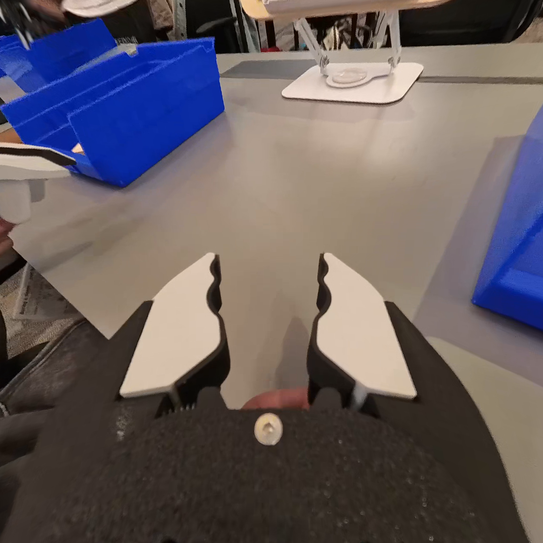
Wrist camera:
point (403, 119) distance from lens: 332 millimeters
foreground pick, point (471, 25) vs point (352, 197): Point (352, 197)
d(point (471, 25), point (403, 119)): 1234 millimeters
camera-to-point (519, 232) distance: 120 millimeters
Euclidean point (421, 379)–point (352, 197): 230 millimeters
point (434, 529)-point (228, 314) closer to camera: Point (434, 529)
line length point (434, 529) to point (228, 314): 173 millimeters
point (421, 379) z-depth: 63 millimeters
